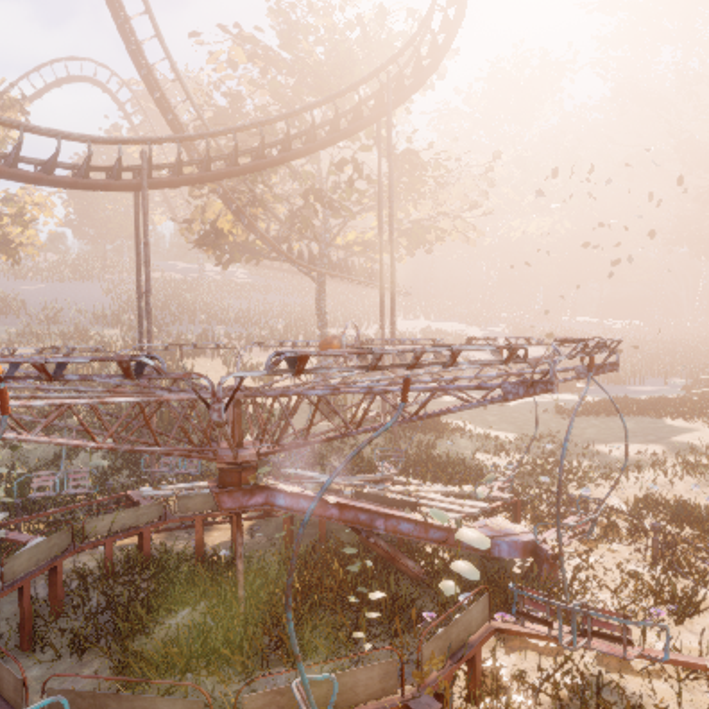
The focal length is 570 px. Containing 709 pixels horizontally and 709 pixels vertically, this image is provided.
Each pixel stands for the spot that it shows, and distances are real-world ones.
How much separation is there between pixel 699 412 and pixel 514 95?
1749 inches

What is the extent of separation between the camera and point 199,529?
11212 mm

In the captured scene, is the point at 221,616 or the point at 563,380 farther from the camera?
the point at 221,616

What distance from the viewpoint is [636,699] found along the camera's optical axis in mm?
6434

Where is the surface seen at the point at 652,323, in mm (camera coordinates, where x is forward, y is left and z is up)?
(65531, -33980, 3505)

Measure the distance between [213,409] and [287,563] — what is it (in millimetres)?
7080

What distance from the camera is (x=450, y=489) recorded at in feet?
40.4

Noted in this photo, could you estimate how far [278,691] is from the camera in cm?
499

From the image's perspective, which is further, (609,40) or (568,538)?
(609,40)

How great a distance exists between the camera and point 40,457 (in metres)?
19.4

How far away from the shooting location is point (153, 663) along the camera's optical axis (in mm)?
7417

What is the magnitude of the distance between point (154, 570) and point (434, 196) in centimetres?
2363

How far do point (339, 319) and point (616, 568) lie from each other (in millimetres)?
46292

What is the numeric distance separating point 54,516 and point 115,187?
9.09 m

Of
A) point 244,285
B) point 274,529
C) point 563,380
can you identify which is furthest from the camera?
point 244,285

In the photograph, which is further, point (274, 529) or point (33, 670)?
point (274, 529)

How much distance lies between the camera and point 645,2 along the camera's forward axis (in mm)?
59446

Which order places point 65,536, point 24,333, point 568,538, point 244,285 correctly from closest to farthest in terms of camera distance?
point 568,538, point 65,536, point 24,333, point 244,285

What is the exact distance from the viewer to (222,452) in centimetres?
786

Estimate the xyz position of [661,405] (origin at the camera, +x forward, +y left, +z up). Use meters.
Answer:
(23.73, -12.68, -2.13)

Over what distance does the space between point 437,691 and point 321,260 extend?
2693 centimetres

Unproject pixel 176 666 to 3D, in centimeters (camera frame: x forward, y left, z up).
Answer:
(743, 232, -407)

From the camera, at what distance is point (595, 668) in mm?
7042
